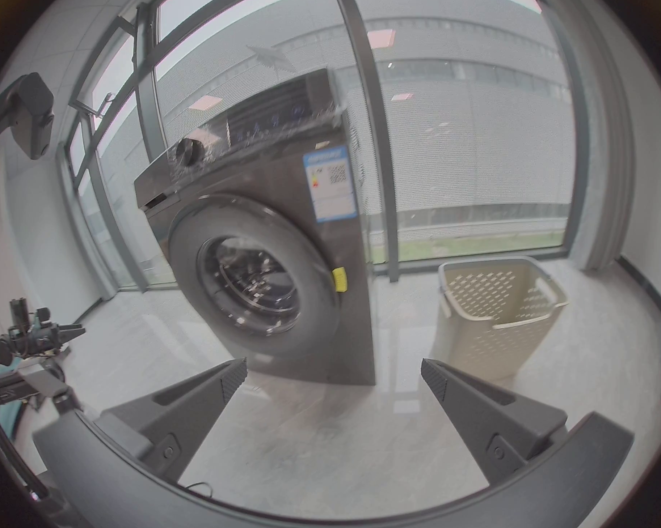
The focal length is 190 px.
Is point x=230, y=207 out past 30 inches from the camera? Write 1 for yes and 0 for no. 0
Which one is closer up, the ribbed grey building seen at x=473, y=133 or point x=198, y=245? point x=198, y=245
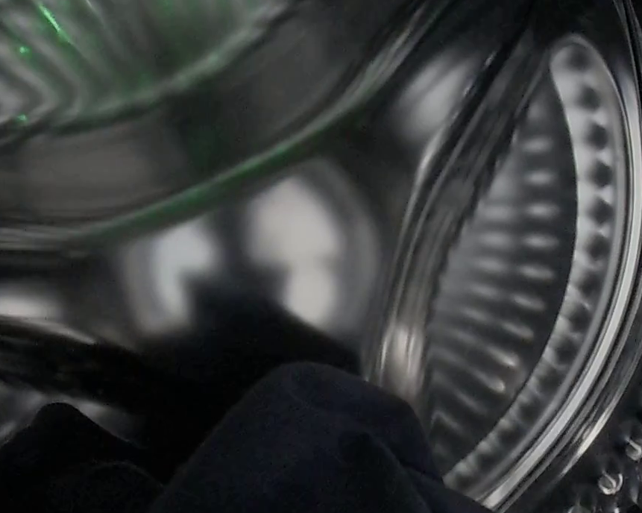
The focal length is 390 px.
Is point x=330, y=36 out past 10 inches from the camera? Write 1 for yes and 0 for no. 0
